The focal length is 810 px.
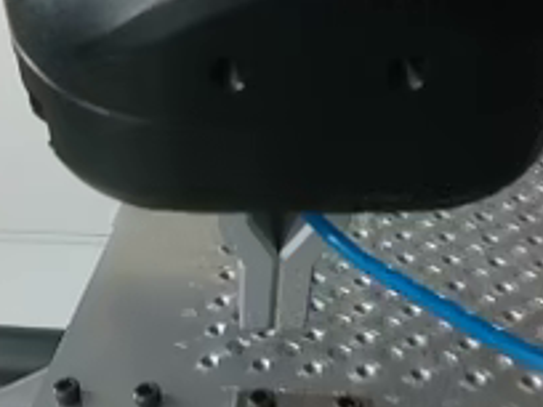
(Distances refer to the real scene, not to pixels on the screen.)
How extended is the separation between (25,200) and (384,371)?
1392 millimetres

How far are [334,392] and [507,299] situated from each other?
0.096 metres

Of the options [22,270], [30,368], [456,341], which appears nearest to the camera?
[456,341]

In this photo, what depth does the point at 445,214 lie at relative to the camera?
41.0cm

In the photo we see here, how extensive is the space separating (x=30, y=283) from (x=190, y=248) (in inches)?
48.56

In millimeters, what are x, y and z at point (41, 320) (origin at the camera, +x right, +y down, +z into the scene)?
(-418, 212, 1433)

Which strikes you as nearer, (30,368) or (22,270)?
(30,368)

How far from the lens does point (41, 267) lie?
157.9 cm

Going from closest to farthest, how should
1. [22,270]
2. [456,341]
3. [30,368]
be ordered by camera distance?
[456,341] → [30,368] → [22,270]

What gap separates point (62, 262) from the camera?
1598 millimetres

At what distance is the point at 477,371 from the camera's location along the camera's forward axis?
0.308 meters

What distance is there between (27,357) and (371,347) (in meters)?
0.154

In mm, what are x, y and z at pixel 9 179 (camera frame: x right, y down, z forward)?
(-515, -48, 1569)

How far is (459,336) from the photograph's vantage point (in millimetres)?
326

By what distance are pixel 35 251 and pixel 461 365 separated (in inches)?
56.36

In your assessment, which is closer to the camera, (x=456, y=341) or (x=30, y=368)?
(x=456, y=341)

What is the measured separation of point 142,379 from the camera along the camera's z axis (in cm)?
30.1

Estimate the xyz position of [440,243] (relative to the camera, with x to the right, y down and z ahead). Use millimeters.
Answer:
(79, 19, 387)

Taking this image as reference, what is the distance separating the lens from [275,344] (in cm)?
31.9

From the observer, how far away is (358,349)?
0.317m

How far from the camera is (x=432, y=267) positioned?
0.370 metres

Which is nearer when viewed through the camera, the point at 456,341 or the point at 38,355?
the point at 456,341

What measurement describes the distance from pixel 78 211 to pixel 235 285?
129.1cm
